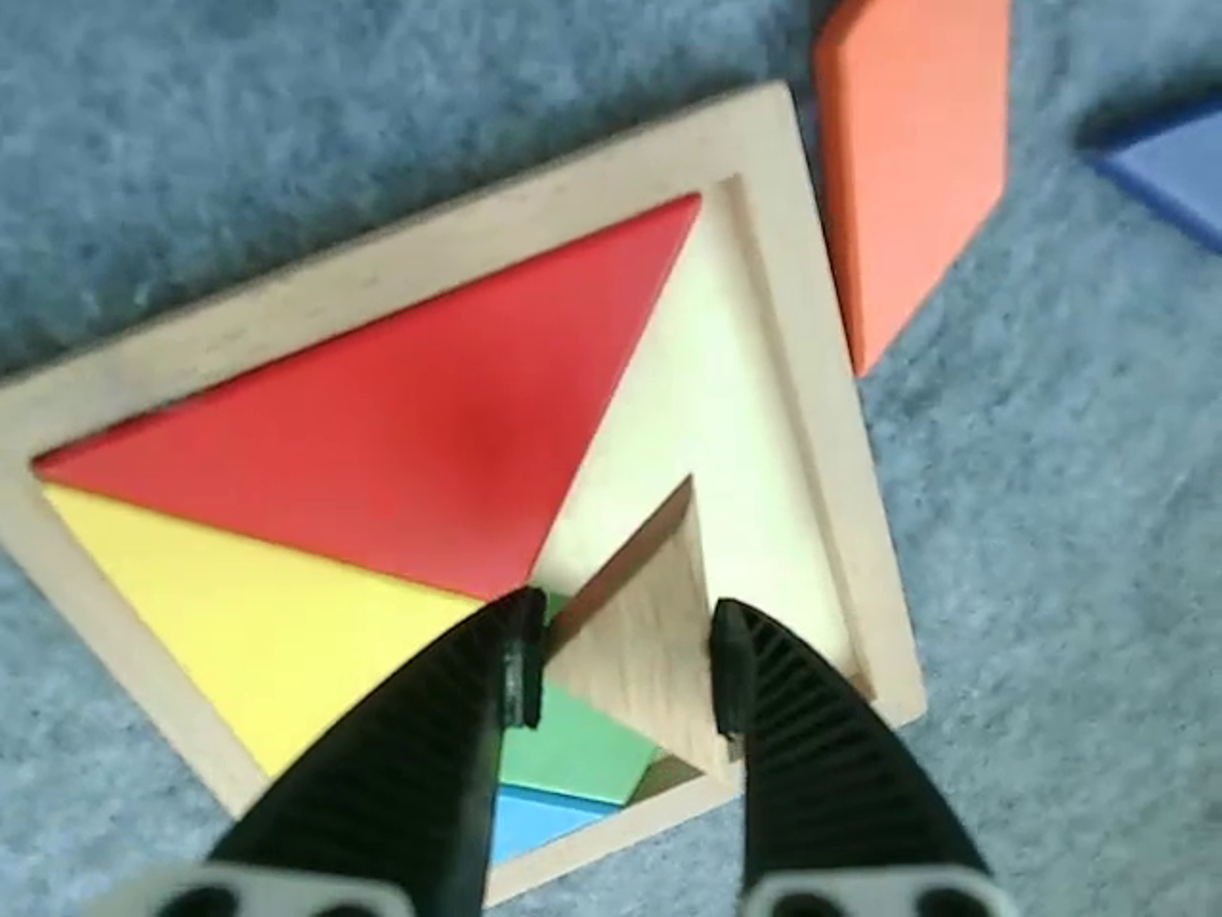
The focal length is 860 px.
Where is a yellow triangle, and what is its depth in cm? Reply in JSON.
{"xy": [266, 610], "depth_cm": 12.6}
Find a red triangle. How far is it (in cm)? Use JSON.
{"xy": [422, 423], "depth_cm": 12.0}
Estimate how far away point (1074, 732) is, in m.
0.197
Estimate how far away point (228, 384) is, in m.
0.113
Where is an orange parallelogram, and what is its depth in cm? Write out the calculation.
Pixel: (915, 161)
Endpoints: (825, 187), (1003, 187)
Apparent size = 1003 − 825 = 178 px
Real size ≈ 2.6 cm
Distance = focal length × real size / apparent size = 860 × 2.6 / 178 = 12.6 cm
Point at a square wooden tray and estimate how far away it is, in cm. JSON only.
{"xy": [810, 306], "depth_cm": 12.7}
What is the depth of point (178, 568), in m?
0.121
